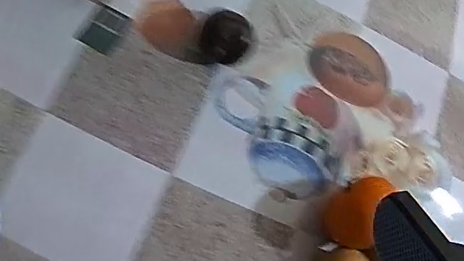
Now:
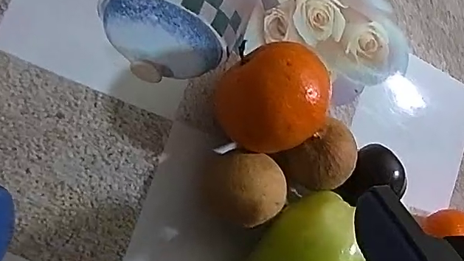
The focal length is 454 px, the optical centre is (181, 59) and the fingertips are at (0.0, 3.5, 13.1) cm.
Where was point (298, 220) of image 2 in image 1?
out of view
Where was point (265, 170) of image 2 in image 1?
[356, 260]
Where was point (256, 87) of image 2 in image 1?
[351, 205]
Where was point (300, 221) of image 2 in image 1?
out of view
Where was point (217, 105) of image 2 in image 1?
[323, 217]
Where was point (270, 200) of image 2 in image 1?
out of view
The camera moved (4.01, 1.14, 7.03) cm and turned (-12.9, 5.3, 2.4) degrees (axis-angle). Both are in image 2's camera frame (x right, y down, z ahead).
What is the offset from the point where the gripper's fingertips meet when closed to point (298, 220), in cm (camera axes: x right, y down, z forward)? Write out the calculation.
In image 1: out of view, so can't triangulate
Depth ≈ 12.6 cm
Right of the camera ≈ 3.5 cm
Down from the camera ≈ 4.8 cm
Offset = (right, down, depth) − fingertips = (3.5, 4.8, 12.6) − (0.0, 3.5, 13.1) = (3.5, 1.3, -0.5) cm
If I closed now, would that point be between the fingertips? maybe
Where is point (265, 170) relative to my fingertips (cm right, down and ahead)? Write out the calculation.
In image 1: (356, 260)
Lens distortion: too large to triangulate
Depth ≈ 13.2 cm
Right of the camera ≈ 2.5 cm
Down from the camera ≈ 3.4 cm
Offset = (right, down, depth) − fingertips = (2.5, 3.4, 13.2) − (0.0, 3.5, 13.1) = (2.5, -0.1, 0.1) cm
If I closed now, would that point be between the fingertips? maybe
